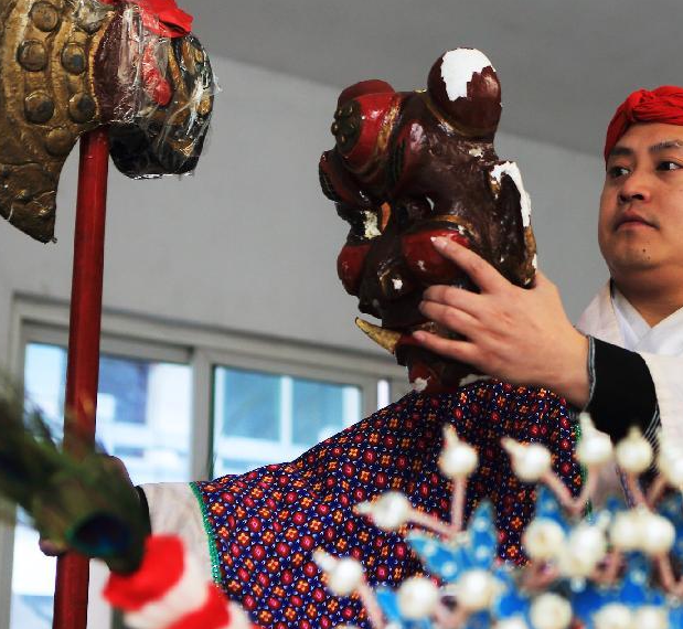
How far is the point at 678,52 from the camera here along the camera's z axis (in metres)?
3.63

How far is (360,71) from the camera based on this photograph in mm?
3742

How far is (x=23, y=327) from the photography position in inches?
126

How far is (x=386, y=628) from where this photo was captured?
0.68 metres

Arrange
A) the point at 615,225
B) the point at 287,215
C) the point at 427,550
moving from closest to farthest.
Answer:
the point at 427,550
the point at 615,225
the point at 287,215

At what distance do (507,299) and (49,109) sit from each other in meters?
0.45

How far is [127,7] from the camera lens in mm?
1236

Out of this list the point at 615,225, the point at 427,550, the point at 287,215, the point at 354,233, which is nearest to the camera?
the point at 427,550

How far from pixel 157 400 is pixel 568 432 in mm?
2183

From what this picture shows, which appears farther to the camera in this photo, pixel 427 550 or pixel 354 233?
pixel 354 233

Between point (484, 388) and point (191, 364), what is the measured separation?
7.00 ft

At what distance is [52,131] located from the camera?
1208mm

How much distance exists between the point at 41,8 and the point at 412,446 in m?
0.53

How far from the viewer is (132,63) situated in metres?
1.21

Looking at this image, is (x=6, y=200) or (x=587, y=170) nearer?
(x=6, y=200)

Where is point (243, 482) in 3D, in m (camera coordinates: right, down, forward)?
(-0.09, 0.16, 1.28)

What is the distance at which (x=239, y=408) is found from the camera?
11.3 ft

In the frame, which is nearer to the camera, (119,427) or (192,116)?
(192,116)

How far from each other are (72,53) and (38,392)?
2.06 m

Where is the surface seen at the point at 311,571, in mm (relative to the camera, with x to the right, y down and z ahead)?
(-27, 230, 1232)

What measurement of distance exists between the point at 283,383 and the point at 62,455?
9.51 feet

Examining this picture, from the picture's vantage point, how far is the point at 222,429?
3.38 metres

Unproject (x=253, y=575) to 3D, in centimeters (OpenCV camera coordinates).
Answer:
(-8, 23, 122)
